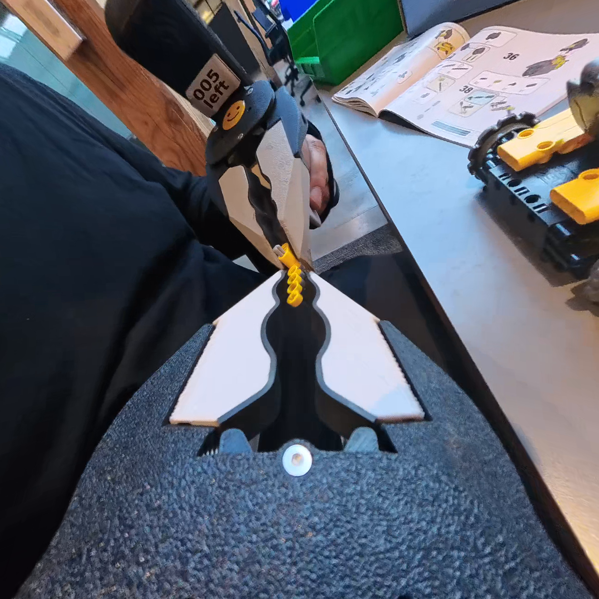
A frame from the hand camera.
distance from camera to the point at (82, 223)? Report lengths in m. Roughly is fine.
Approx. 0.18 metres.
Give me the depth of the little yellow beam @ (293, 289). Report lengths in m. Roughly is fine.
Approx. 0.13 metres.
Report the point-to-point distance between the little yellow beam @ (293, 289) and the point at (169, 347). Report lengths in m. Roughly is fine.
Approx. 0.10 metres.
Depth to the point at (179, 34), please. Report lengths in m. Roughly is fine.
Approx. 0.15 metres.
